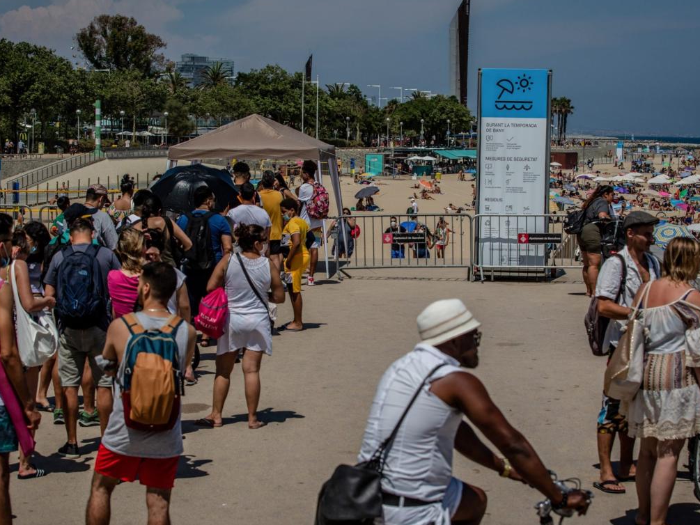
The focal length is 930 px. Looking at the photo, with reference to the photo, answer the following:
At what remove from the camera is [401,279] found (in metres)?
16.1

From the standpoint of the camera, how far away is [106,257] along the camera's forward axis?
21.5 feet

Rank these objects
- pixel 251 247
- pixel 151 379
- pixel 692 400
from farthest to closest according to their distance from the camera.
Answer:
1. pixel 251 247
2. pixel 692 400
3. pixel 151 379

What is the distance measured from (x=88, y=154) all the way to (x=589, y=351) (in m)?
58.9

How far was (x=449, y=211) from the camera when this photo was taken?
44733 mm

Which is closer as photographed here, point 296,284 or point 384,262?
point 296,284

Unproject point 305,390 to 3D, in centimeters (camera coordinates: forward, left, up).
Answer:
(879, 42, -121)

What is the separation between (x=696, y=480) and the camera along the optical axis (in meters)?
5.99

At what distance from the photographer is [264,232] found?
793 centimetres

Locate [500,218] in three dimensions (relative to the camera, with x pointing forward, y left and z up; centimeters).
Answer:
(1547, -250, 73)

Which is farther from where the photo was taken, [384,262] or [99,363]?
[384,262]

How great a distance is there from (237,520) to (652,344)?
2652 mm

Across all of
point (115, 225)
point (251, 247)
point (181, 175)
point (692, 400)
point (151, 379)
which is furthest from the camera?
point (181, 175)

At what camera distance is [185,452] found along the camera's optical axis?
6975 mm

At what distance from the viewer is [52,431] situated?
7469mm

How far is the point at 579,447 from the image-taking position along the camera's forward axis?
7.12 metres

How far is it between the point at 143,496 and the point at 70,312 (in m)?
1.38

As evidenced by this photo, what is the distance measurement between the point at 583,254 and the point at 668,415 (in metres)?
8.11

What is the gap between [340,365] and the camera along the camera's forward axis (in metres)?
9.79

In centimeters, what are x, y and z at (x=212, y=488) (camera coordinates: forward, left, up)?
(621, 92, -151)

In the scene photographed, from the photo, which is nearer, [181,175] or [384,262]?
[181,175]

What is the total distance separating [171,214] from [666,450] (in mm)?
6796

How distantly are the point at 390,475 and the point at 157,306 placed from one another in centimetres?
177
